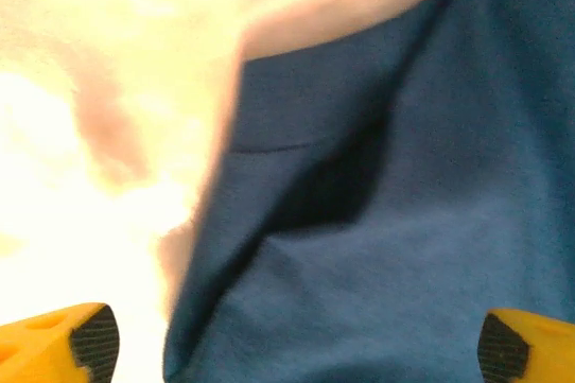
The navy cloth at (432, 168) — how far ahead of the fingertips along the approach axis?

Close to 4.2 centimeters.

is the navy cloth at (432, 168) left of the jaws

no

